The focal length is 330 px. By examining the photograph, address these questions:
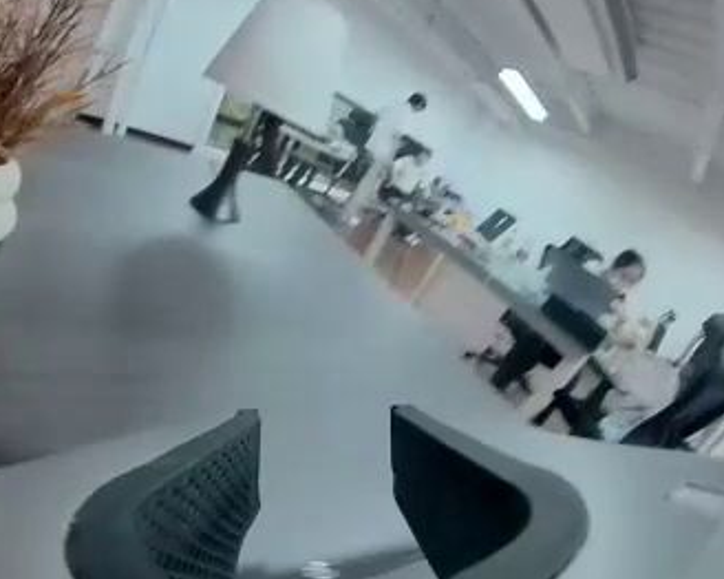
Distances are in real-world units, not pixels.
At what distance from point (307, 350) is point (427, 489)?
0.969ft

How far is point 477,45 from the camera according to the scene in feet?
11.28

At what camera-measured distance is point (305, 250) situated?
59.7cm

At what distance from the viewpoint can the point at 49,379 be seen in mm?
173

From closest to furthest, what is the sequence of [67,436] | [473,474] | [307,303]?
1. [473,474]
2. [67,436]
3. [307,303]

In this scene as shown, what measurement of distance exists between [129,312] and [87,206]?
20.2 centimetres

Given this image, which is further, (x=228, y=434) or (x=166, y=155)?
(x=166, y=155)

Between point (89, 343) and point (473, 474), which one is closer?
point (473, 474)

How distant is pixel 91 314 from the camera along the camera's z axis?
0.23 metres

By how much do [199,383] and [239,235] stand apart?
12.10 inches

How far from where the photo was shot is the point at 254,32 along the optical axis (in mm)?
357

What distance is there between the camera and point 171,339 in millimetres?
271

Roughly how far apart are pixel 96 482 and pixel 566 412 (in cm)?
173.9

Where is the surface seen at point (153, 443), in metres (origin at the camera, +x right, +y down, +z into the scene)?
(-0.136, 0.109, 0.193)

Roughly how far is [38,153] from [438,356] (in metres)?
0.71

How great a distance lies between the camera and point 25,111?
0.513 ft

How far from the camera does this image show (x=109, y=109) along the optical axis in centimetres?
222.5

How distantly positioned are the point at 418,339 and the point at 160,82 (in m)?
3.39

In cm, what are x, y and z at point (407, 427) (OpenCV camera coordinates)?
(1.3, 3.9, 9.3)

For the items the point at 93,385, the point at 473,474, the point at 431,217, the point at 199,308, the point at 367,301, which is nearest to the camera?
the point at 473,474

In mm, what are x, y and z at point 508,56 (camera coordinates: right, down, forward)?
(1856, -2690, 3294)

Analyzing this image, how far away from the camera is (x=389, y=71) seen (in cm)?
360.4

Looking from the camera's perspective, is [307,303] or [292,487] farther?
[307,303]
